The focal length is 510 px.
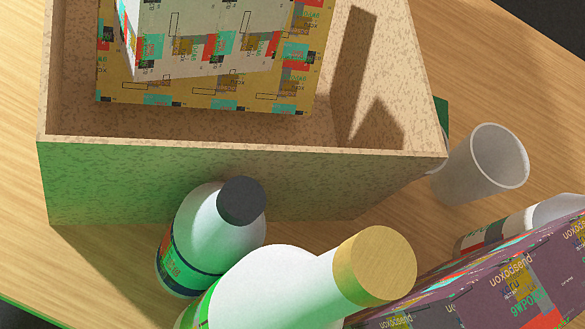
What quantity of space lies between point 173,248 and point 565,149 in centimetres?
60.1

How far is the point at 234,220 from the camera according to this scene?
0.32 metres

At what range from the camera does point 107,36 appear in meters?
0.44

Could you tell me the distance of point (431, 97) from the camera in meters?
0.44

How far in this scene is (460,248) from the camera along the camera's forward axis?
0.58 metres

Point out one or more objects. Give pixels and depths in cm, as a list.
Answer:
- cup [491, 157]: 60.0 cm
- bottle [211, 235]: 34.2 cm

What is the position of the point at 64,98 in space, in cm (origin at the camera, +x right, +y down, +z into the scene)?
(-22.0, -6.4, 49.5)

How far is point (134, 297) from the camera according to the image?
1.473 ft

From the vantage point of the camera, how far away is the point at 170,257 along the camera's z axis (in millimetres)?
397

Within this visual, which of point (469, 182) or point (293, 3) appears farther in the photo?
point (469, 182)

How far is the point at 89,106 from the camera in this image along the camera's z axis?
0.50m

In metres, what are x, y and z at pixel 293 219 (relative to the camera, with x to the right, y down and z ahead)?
(0.001, 0.056, 0.525)

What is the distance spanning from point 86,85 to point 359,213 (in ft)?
1.00

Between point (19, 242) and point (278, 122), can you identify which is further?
point (278, 122)

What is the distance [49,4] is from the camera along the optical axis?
0.34 m

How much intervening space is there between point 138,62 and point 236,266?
0.18 metres

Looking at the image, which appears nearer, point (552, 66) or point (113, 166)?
point (113, 166)

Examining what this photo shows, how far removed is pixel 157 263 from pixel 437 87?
17.28 inches
